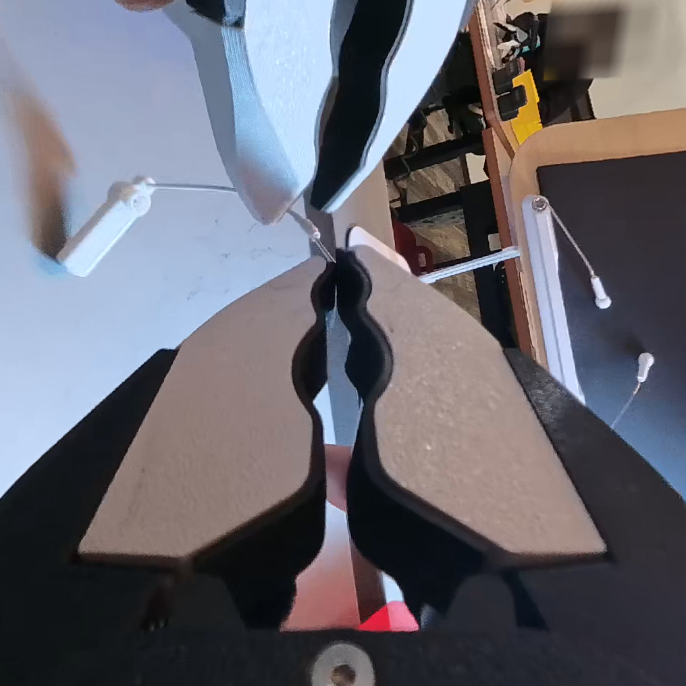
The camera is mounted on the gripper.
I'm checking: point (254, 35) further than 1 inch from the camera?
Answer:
Yes
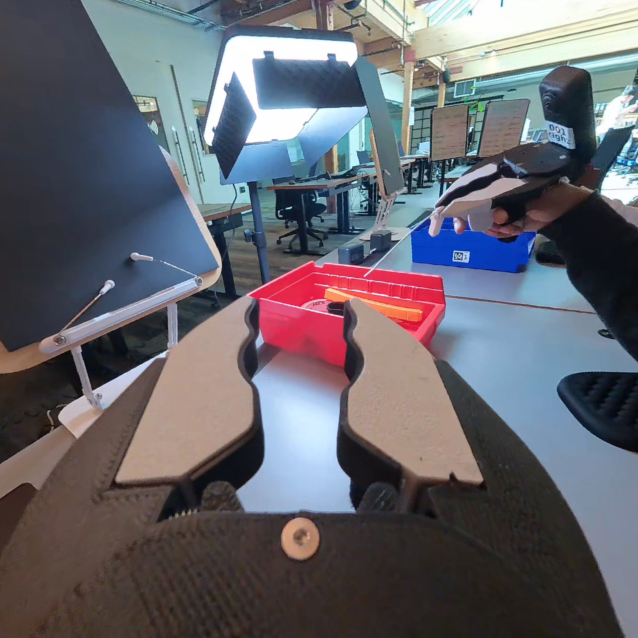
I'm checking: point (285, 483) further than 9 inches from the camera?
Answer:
Yes
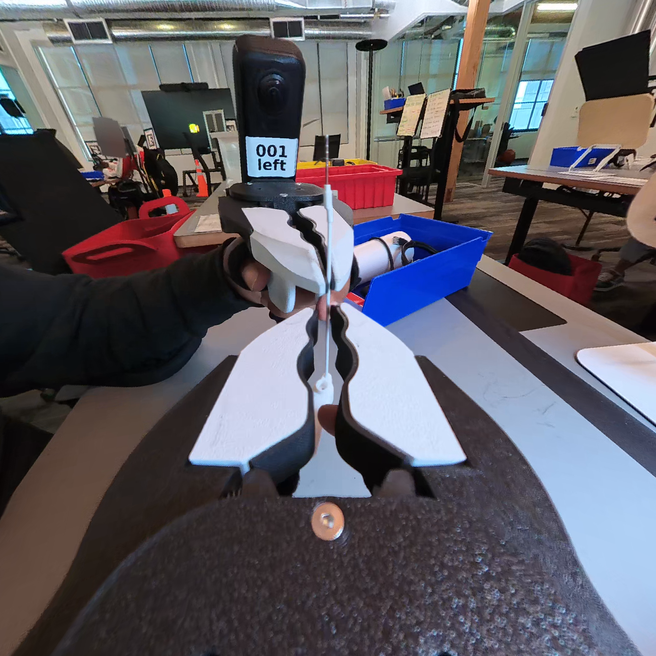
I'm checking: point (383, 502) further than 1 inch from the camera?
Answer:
Yes
